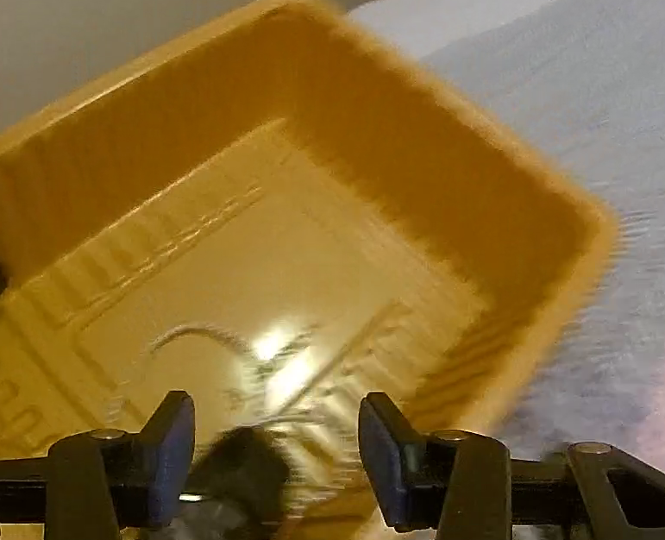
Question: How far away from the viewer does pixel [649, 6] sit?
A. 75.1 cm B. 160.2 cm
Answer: A.

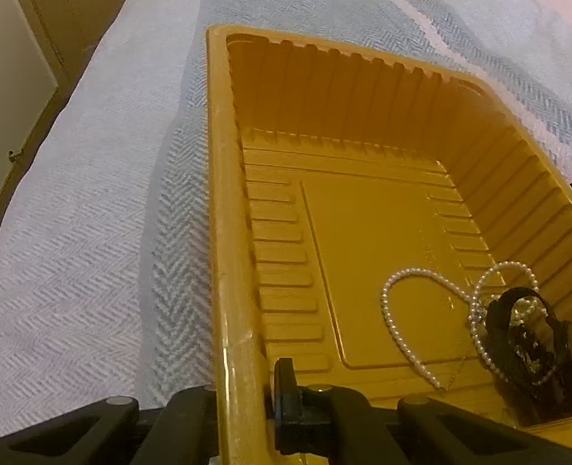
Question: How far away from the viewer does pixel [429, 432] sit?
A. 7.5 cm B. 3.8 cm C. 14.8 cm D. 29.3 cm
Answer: A.

